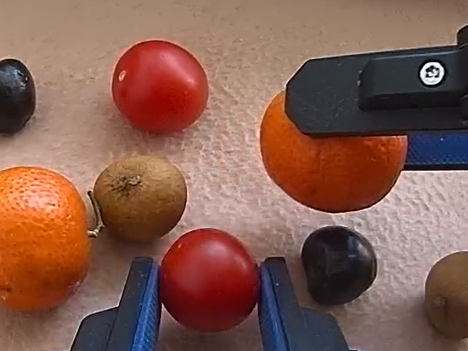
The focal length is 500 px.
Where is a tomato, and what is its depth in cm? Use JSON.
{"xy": [159, 80], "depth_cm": 16.0}
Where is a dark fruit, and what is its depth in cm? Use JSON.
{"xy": [337, 258], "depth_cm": 13.9}
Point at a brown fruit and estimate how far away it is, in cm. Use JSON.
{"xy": [462, 286], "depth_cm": 13.5}
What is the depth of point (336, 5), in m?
0.257
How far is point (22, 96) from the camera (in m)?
0.154
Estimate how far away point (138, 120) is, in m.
0.164
